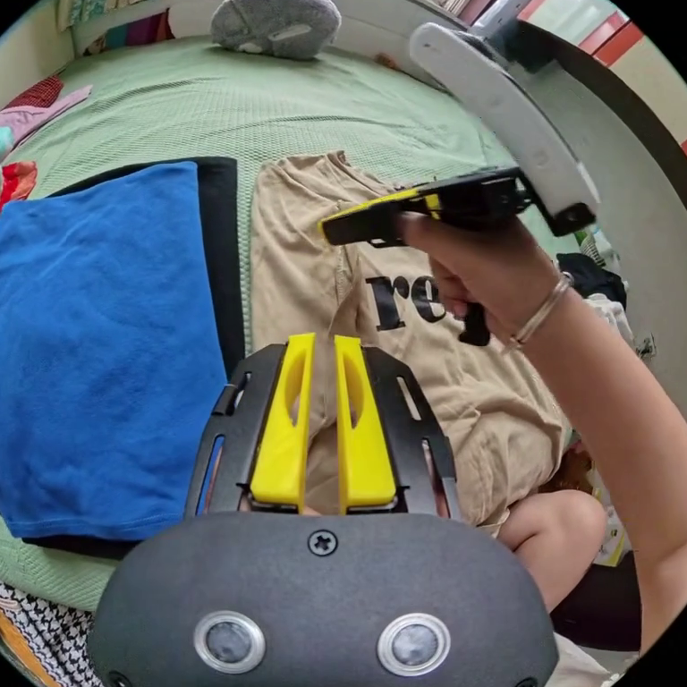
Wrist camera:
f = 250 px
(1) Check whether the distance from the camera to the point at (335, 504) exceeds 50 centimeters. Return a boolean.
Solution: false
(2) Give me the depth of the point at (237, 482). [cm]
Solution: 6.0 centimeters
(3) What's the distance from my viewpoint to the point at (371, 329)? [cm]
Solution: 27.3 centimeters
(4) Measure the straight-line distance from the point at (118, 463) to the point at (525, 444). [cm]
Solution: 49.6 centimeters
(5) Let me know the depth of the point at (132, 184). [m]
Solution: 0.165 meters
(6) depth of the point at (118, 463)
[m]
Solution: 0.121 meters
